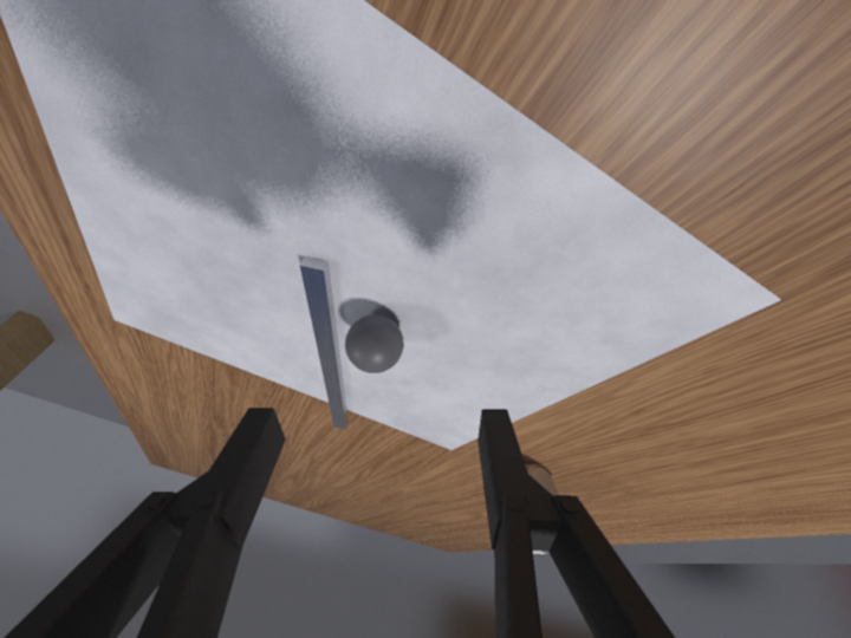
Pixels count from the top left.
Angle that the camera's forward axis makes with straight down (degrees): 50
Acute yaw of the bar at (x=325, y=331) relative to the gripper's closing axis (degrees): 82
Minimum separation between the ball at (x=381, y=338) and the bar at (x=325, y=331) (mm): 17
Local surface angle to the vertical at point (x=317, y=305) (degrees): 90
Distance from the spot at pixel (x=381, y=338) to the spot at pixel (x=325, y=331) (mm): 61
